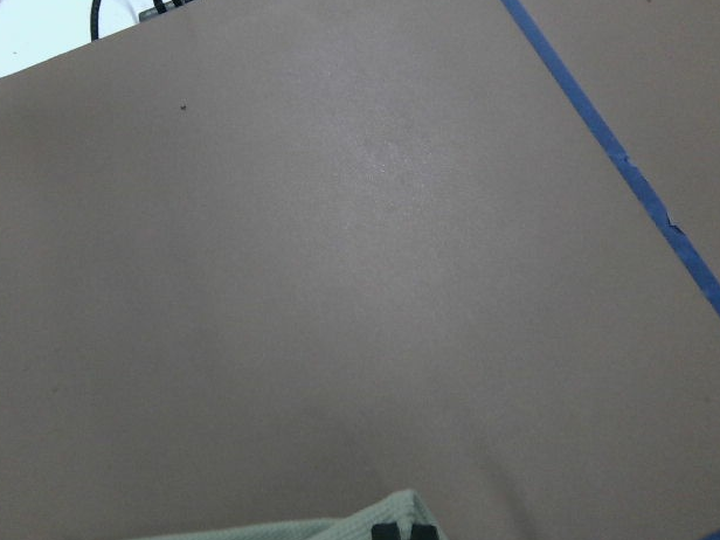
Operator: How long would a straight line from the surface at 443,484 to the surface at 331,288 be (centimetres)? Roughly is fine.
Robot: 11 cm
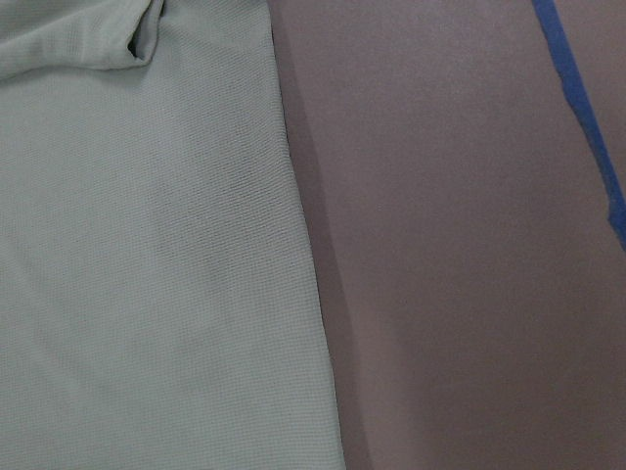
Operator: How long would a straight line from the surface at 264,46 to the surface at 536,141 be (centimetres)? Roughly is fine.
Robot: 17 cm
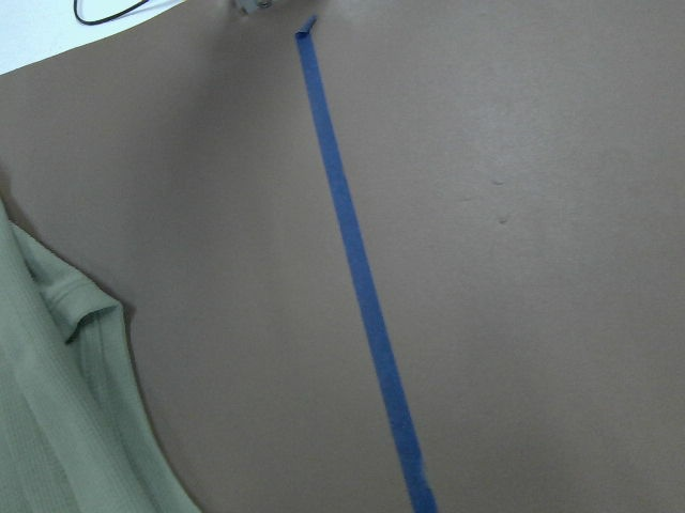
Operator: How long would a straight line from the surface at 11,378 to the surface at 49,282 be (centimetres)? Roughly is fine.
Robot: 5 cm
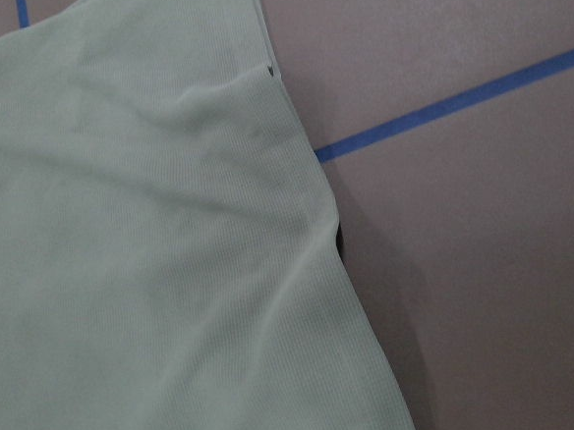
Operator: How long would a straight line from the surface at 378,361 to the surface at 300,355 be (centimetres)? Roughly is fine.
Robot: 5 cm
